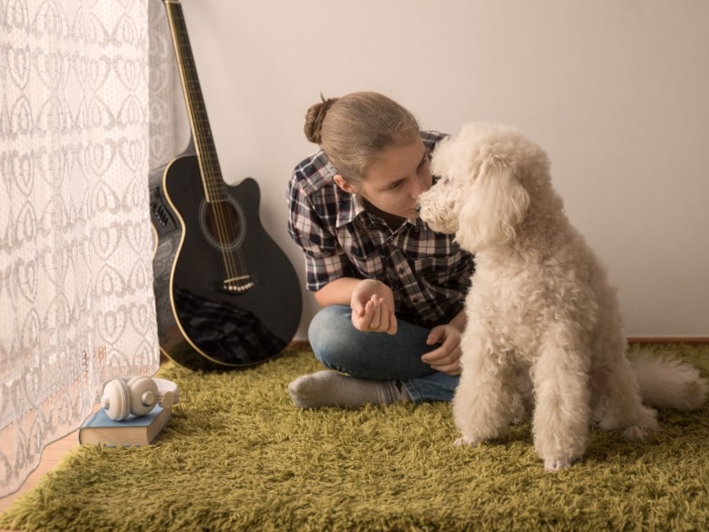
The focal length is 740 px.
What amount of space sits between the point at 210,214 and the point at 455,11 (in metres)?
1.05

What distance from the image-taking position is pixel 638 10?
2.37 metres

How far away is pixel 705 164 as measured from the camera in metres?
2.44

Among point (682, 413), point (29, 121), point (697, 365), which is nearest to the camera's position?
point (29, 121)

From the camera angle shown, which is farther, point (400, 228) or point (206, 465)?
point (400, 228)

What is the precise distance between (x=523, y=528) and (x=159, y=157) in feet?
5.99

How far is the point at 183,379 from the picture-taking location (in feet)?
7.47

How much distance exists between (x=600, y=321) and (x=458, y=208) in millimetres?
407

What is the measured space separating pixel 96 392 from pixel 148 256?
0.43m

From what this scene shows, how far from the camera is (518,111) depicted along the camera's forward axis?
97.6 inches

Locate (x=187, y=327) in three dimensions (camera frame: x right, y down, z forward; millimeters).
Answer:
(-524, 191, 2317)

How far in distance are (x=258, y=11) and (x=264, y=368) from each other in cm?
121

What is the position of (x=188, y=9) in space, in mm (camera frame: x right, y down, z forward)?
(-574, -885, 2553)

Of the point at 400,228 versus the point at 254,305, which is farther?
the point at 254,305

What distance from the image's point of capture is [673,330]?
2564mm

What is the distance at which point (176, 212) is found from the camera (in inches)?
92.5

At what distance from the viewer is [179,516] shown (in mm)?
1390

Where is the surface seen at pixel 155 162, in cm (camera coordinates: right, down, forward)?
(-70, -36, 259)

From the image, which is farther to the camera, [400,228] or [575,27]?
[575,27]

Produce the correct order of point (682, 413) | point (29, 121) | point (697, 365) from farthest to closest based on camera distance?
1. point (697, 365)
2. point (682, 413)
3. point (29, 121)

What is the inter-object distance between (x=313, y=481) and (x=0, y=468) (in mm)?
602

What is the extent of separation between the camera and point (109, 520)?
1.39m

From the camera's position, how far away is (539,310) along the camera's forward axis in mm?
1539
